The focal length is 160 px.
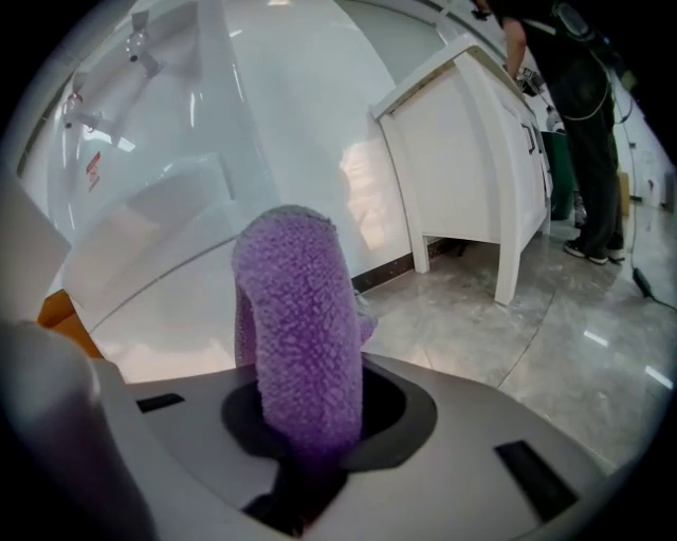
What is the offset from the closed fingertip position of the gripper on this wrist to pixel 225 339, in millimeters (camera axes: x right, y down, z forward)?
(-513, 269, 522)

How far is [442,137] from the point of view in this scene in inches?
14.89

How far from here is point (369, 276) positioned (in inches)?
28.66

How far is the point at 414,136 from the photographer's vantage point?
1.532ft

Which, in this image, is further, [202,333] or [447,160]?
[202,333]

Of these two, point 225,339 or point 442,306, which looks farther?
point 225,339

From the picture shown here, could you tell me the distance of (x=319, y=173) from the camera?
560 millimetres

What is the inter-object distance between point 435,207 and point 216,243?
2.810ft

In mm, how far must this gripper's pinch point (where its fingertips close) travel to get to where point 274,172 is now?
627

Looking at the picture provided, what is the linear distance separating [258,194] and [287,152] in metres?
0.194

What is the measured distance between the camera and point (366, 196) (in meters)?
0.629

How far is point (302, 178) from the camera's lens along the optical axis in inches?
21.55

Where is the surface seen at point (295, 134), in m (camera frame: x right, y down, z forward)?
(-0.157, -0.524, 0.493)

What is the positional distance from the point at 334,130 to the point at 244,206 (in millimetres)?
466

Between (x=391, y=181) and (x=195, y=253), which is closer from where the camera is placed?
(x=195, y=253)

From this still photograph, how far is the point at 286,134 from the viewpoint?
19.05 inches

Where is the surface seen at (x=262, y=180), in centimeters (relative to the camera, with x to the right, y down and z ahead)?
(-27.2, -33.6, 51.2)

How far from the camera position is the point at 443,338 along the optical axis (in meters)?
0.392

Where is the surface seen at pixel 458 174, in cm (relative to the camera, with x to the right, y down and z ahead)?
(39.7, -31.5, 40.0)

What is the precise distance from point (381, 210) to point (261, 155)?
531 mm

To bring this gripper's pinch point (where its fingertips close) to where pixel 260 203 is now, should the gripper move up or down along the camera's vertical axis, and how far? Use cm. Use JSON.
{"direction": "up", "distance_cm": 30.4}

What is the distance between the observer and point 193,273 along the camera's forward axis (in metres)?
0.517

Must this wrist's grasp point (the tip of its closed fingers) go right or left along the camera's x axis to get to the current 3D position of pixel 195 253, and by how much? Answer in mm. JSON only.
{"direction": "left", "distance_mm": 545}

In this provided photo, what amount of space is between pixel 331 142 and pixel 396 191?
13.85 inches

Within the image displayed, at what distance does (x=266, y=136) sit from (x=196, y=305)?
29.31 inches
